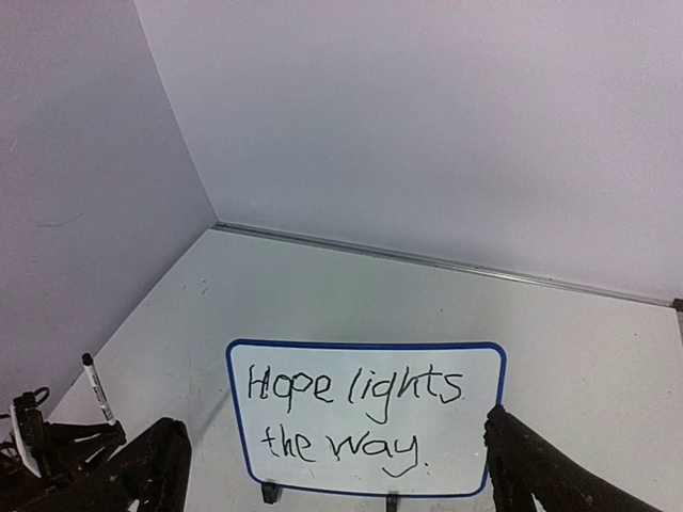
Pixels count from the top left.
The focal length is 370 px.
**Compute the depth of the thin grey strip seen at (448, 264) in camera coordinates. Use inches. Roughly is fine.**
28 inches.

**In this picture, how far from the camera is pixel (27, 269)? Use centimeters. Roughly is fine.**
53 centimeters.

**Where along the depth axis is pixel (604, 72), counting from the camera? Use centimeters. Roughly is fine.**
36 centimeters.

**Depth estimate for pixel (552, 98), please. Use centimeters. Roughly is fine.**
42 centimeters.

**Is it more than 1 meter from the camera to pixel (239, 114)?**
No.

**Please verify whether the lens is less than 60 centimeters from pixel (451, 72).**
Yes.

